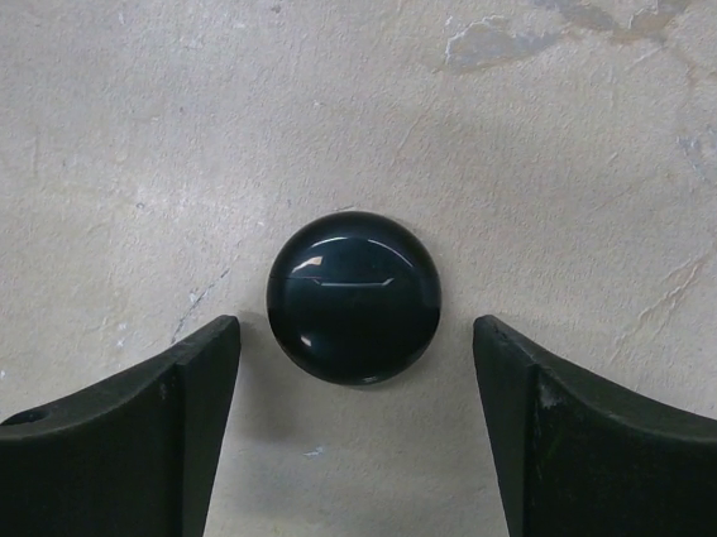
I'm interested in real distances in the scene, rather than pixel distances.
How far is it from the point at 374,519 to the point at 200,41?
15.9 centimetres

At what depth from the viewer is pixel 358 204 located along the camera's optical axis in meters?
0.151

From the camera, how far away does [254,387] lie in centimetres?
15.6

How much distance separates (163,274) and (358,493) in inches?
3.66

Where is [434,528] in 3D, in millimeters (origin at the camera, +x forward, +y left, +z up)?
(158, -25, -84)

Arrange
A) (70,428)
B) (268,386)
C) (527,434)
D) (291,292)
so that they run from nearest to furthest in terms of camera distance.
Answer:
1. (70,428)
2. (527,434)
3. (291,292)
4. (268,386)

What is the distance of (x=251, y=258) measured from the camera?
153 millimetres

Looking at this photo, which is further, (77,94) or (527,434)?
(77,94)

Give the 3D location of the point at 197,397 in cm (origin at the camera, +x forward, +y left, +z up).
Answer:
(11.2, 3.7, -2.9)

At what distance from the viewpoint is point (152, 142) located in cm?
15.1

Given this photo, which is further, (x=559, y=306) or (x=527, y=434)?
(x=559, y=306)

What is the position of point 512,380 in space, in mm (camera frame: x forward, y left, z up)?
(112, -35, -26)

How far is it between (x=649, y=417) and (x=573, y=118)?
0.101 m

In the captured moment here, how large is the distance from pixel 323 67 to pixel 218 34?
0.033m

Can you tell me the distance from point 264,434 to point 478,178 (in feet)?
0.340

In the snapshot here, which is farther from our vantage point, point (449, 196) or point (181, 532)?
point (449, 196)

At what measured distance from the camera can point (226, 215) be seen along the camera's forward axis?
5.99 inches

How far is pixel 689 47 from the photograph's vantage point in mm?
144

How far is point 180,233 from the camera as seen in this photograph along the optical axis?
153 mm

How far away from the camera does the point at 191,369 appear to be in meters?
0.107

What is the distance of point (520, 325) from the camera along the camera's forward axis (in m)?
0.152

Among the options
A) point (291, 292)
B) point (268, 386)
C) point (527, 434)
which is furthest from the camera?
point (268, 386)

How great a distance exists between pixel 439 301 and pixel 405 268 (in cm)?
1.6
